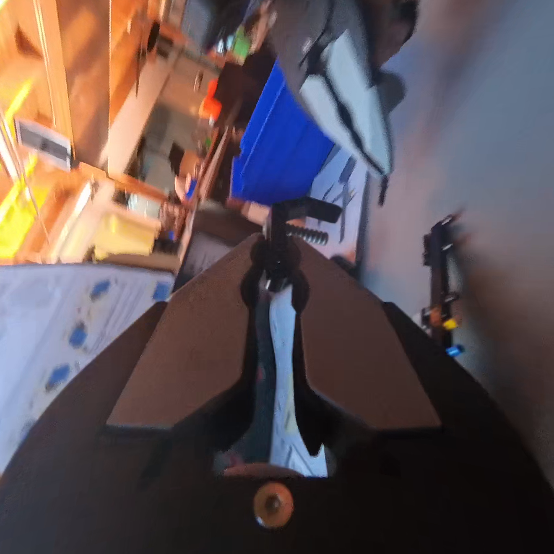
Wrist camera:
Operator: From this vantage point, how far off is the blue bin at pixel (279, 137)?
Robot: Its depth is about 45.1 cm.
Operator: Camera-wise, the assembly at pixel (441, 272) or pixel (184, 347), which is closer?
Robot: Pixel (184, 347) sits closer.
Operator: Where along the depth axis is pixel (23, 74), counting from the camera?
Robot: It's 441.4 cm away.
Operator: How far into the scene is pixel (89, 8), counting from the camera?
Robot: Close to 393.1 cm.
